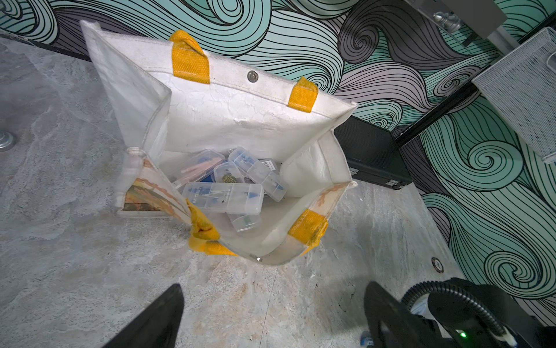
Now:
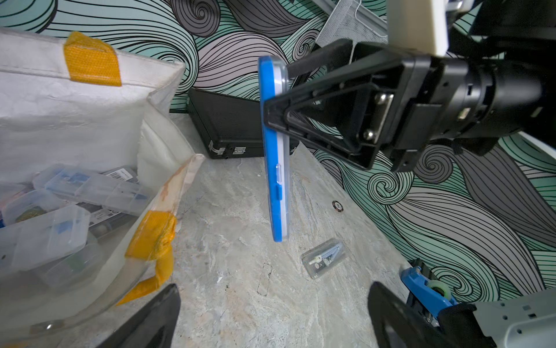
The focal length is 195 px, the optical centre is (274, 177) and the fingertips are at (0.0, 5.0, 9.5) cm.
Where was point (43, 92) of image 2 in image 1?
[270, 110]
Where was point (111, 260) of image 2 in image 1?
[276, 231]
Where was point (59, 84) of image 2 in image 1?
[279, 107]
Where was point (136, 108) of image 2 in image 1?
[308, 128]
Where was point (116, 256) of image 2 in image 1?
[279, 230]
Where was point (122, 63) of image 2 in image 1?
[318, 98]
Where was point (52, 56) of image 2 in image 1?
[285, 91]
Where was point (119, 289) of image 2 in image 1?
[285, 255]
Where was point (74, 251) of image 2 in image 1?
[252, 214]
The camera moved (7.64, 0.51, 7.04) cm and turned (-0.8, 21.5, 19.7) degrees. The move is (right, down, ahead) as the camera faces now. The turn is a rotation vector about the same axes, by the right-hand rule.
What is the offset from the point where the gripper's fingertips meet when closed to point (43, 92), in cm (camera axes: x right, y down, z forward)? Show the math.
Same point in image 1: (270, 110)
Lens distortion: small
Without the rotation = (270, 110) rotated by (0.8, -21.5, -19.7) degrees = (167, 119)
Shift in x = 167 - 43 = 124 px
Pixels from centre = 167 - 274 = -107 px
Depth = (focal length * move right - pixels from centre * move ahead) / shift = (195 * 7.64 - (-107) * 7.04) / 124 = (1489.8 - (-753.28)) / 124 = 2243.08 / 124 = 18.1 cm
Right of the camera ≈ -21.5 cm
Down from the camera ≈ -7.5 cm
Offset = (right, down, depth) - fingertips = (-21.5, -7.5, 18.1) - (0.0, 5.0, 9.5) = (-21.5, -12.5, 8.6) cm
Is that point where the fingertips would close? no
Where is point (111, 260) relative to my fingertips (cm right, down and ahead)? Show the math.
Same point in image 1: (276, 231)
Lens distortion: small
Without the rotation = (276, 231) rotated by (0.8, -21.5, -19.7) degrees = (221, 240)
Shift in x = 221 - 111 = 110 px
Pixels from centre = 221 - 274 = -53 px
Depth = (focal length * move right - pixels from centre * move ahead) / shift = (195 * 7.64 - (-53) * 7.04) / 110 = (1489.8 - (-373.12)) / 110 = 1862.92 / 110 = 16.9 cm
Right of the camera ≈ -14.2 cm
Down from the camera ≈ 6.7 cm
Offset = (right, down, depth) - fingertips = (-14.2, 6.7, 16.9) - (0.0, 5.0, 9.5) = (-14.2, 1.7, 7.4) cm
Is that point where the fingertips would close? no
